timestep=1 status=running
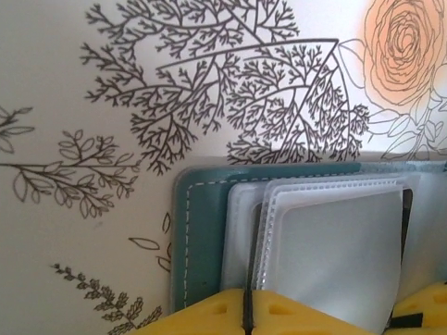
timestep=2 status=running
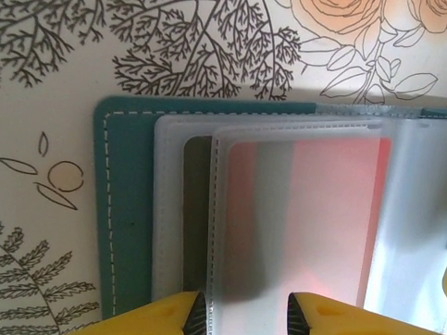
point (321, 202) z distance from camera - 0.104 m
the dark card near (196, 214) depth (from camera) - 0.090 m
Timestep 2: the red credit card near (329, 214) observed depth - 0.107 m
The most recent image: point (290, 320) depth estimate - 0.090 m
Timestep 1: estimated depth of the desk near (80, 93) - 0.071 m
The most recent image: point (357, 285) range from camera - 0.123 m
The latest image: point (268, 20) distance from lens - 0.092 m
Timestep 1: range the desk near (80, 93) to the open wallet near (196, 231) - 0.040 m
